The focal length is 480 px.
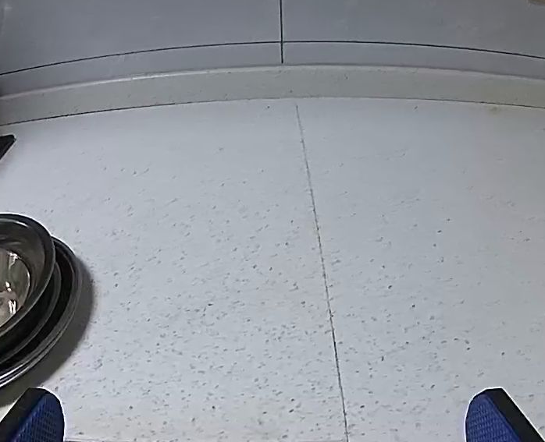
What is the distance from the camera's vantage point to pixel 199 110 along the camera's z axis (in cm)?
70.4

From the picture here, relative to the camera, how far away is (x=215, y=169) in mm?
564

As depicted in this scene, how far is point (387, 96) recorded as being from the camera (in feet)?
2.405

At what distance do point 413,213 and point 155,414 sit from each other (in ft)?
1.060

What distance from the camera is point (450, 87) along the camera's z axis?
0.724m

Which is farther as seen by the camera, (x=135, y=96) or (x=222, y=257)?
(x=135, y=96)

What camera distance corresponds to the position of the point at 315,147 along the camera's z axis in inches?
23.61

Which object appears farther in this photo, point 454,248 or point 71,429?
point 454,248

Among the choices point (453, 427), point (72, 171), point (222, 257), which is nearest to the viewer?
point (453, 427)

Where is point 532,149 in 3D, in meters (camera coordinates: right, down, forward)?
(0.372, -0.109, 0.613)

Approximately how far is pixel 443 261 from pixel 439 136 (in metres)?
0.268

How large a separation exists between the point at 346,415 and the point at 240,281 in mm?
156

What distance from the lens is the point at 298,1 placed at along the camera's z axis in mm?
659

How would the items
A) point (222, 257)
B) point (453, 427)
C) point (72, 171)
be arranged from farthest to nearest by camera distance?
point (72, 171) → point (222, 257) → point (453, 427)

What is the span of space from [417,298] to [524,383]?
117mm

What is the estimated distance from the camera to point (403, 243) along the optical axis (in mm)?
448

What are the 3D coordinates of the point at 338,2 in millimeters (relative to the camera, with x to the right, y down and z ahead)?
(99, -327, 659)

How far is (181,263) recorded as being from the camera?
0.432m

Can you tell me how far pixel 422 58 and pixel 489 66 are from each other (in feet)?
0.409

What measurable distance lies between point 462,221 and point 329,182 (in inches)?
6.09

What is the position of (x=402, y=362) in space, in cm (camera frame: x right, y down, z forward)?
(9.8, 10.5, 33.8)

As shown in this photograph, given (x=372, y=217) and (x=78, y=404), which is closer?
(x=78, y=404)

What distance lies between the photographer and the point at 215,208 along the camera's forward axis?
499 millimetres
